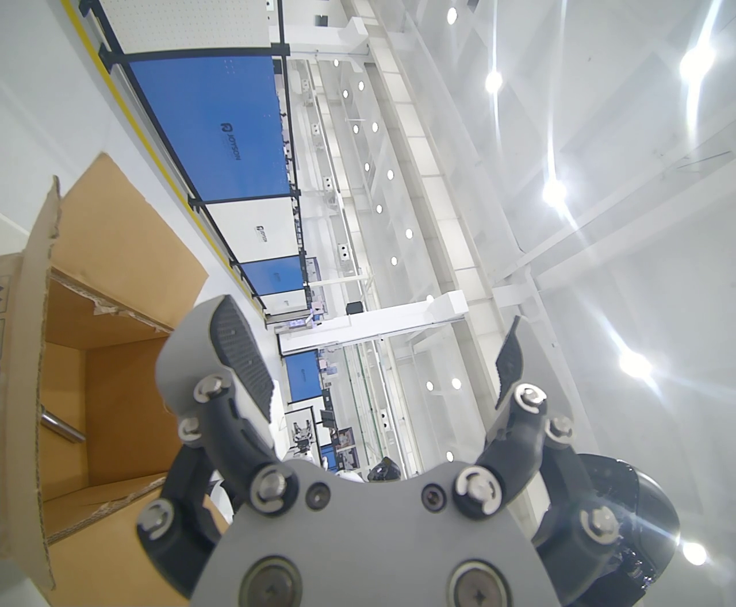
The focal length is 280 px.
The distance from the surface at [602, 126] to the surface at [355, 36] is 6.3 meters.
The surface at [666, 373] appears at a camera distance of 3.1 meters.
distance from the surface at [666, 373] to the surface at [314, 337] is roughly 5.7 meters
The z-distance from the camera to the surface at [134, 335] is 0.4 meters.
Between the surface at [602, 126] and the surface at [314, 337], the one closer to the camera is the surface at [602, 126].
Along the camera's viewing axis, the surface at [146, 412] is 0.4 meters out.
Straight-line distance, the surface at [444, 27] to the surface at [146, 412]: 7.5 meters.
